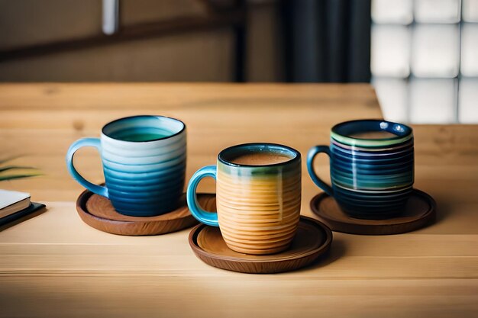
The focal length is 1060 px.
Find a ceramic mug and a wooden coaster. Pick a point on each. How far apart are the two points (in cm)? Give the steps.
Ceramic mug: at (138, 163), depth ~ 110.1 cm
Wooden coaster: at (263, 264), depth ~ 100.2 cm
Offset in the image plane ~ 15.9 cm
Depth offset = 110.1 - 100.2 = 9.9 cm
Distance = sqrt(offset in the image plane**2 + depth offset**2) = sqrt(15.9**2 + 9.9**2) = 18.7 cm
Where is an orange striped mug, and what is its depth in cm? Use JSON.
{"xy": [253, 197], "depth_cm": 100.3}
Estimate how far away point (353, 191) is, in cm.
111.3
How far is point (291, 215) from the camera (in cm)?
102.2
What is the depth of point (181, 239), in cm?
109.8
